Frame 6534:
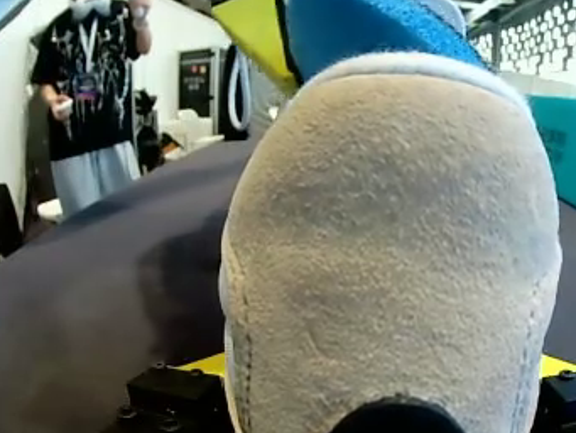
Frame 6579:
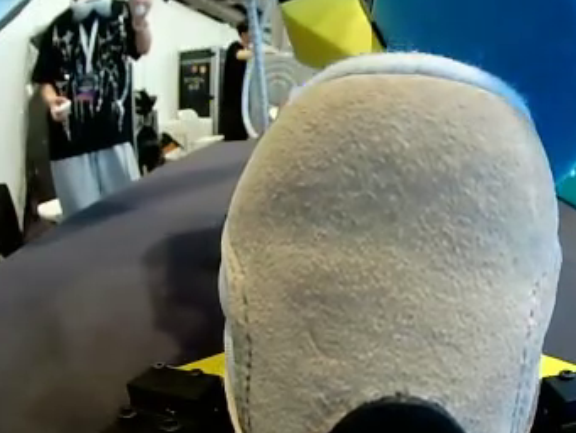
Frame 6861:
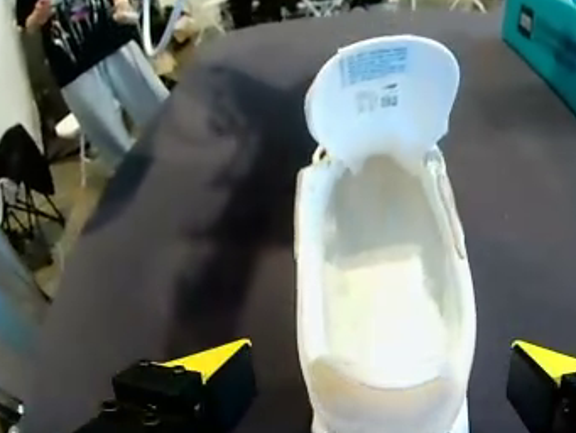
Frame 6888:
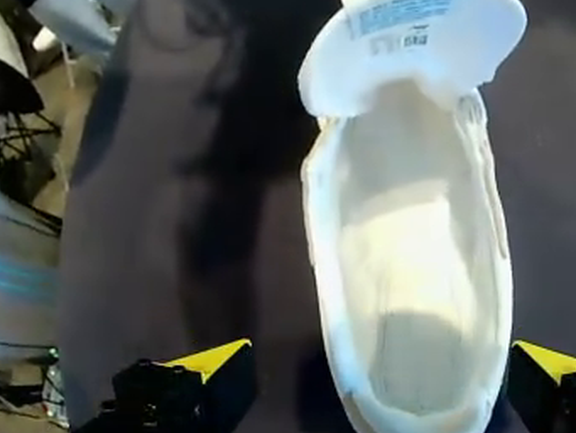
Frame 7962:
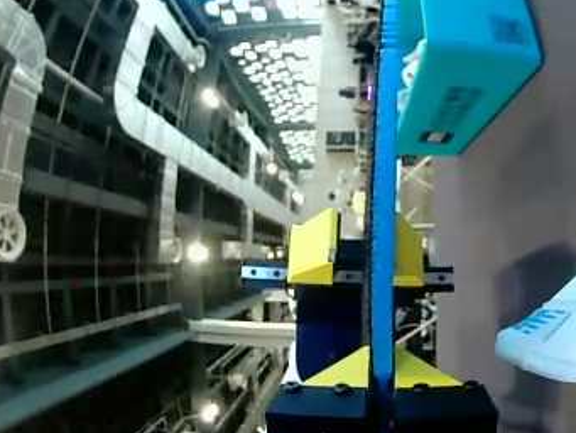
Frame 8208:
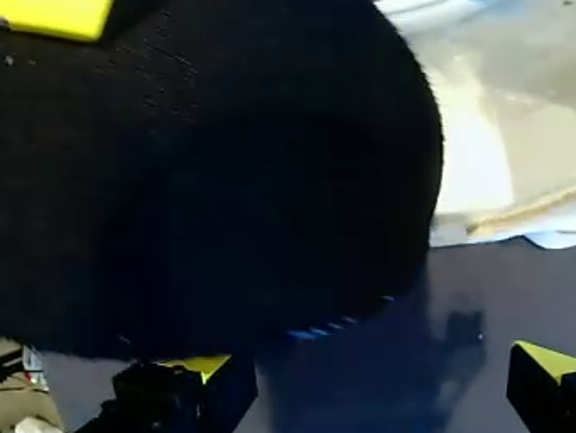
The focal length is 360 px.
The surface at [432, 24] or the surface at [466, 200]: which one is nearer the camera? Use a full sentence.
Depth-wise, of the surface at [432, 24] and the surface at [466, 200], the nearer is the surface at [432, 24].
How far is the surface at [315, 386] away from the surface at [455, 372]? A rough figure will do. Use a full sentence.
Between the surface at [315, 386] and the surface at [455, 372], the distance is 3 inches.
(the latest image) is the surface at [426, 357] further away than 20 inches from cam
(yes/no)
No
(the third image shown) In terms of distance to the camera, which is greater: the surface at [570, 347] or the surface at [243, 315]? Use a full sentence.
Of the two, the surface at [570, 347] and the surface at [243, 315], the farther is the surface at [243, 315].
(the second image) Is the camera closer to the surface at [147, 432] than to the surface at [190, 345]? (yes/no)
Yes
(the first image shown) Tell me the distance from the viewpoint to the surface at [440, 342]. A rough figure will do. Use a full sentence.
The surface at [440, 342] sits 2 inches from the camera.
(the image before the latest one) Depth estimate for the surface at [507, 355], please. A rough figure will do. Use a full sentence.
The z-distance from the camera to the surface at [507, 355] is 4 inches.
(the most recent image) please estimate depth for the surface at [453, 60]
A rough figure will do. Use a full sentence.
The surface at [453, 60] has a depth from the camera of 5 inches.
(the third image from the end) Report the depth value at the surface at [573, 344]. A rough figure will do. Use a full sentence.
The surface at [573, 344] sits 7 inches from the camera.
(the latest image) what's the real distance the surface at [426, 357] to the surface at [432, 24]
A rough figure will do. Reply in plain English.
Straight-line distance, the surface at [426, 357] to the surface at [432, 24]: 7 inches.
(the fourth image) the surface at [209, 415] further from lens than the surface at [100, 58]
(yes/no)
No
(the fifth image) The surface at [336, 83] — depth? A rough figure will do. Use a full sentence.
The range from the camera to the surface at [336, 83] is 289 inches.
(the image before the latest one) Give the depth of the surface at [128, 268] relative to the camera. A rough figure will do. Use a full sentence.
Seen from the camera, the surface at [128, 268] lies at a depth of 248 inches.
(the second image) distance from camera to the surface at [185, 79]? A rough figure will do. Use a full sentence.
The surface at [185, 79] lies at roughly 189 inches from the camera.
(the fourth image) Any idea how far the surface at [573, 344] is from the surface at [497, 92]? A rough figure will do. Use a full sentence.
The surface at [573, 344] and the surface at [497, 92] are 8 inches apart.
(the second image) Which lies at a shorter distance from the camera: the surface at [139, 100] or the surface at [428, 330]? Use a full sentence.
Of the surface at [139, 100] and the surface at [428, 330], nearest the camera position is the surface at [428, 330].
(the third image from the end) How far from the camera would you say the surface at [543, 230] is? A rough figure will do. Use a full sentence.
From where the picture was taken, the surface at [543, 230] is about 8 inches away.
